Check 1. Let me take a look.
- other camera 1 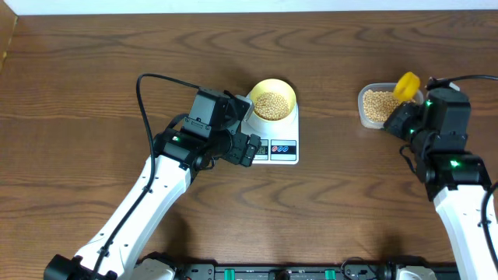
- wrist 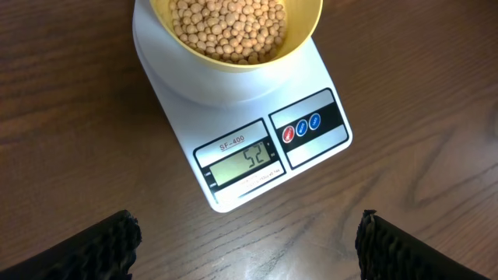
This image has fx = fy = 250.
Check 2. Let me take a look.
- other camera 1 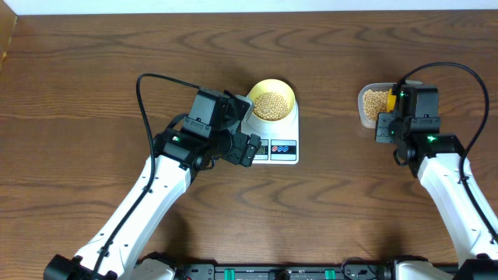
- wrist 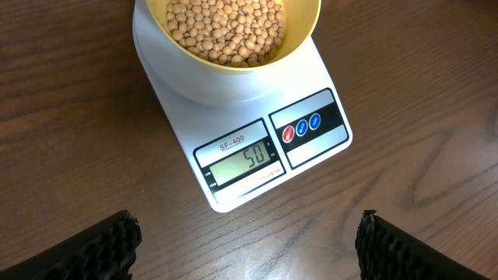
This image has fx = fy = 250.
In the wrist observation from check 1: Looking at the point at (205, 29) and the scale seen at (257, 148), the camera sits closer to the point at (205, 29).
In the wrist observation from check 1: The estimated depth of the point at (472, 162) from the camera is 294 mm.
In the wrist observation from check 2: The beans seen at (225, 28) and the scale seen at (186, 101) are 67 mm apart.
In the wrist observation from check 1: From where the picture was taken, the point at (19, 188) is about 204 mm away.
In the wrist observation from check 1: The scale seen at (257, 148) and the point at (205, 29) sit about 106 mm from each other.
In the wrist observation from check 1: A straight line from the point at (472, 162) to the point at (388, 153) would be 113 mm long.
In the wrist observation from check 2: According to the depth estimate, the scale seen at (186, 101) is 213 mm from the camera.
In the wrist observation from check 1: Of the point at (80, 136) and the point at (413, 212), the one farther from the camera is the point at (413, 212).
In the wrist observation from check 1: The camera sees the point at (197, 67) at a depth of 195 mm.
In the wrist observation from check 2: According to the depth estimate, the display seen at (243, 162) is 223 mm from the camera.
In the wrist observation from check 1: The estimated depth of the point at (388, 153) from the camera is 273 mm.
